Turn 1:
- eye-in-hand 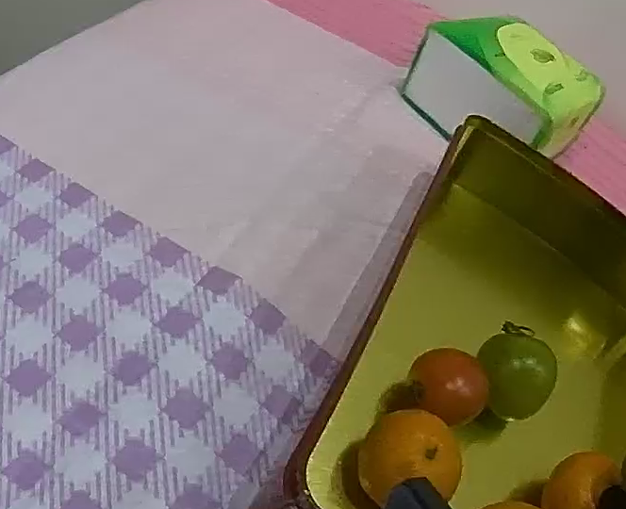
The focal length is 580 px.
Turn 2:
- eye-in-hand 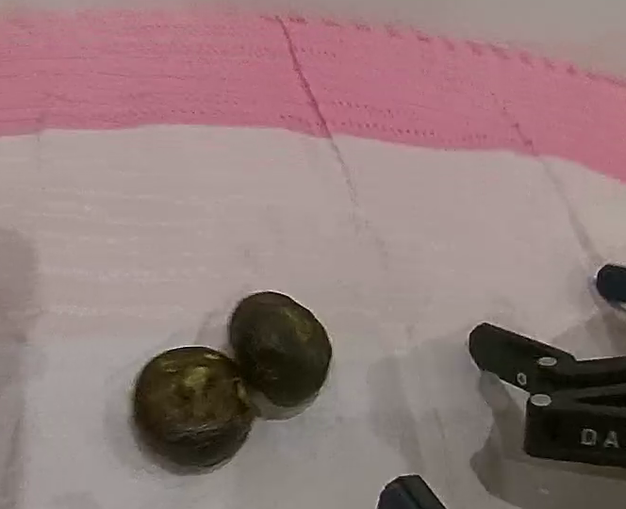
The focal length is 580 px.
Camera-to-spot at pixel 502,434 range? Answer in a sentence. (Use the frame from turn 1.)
The spot at pixel 502,434 sits 240 millimeters from the camera.

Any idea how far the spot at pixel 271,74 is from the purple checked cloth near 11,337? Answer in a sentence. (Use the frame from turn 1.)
In the real scene, the spot at pixel 271,74 and the purple checked cloth near 11,337 are separated by 232 millimeters, point to point.

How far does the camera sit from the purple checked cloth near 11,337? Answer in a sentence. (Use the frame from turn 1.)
Relative to the camera, the purple checked cloth near 11,337 sits at a depth of 193 millimeters.

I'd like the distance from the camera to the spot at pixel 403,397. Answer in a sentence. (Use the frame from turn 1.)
The spot at pixel 403,397 is at a depth of 233 millimeters.

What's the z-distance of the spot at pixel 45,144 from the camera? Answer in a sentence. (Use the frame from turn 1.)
The range from the camera to the spot at pixel 45,144 is 258 millimeters.

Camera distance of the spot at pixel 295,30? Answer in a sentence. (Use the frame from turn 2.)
The spot at pixel 295,30 appears at a camera distance of 398 millimeters.

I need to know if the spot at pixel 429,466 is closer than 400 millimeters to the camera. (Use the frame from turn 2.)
Yes.

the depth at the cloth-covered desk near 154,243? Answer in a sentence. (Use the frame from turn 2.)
The picture puts the cloth-covered desk near 154,243 at a depth of 239 millimeters.

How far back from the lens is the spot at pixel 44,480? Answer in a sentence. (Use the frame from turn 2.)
From the lens, the spot at pixel 44,480 is about 160 millimeters away.

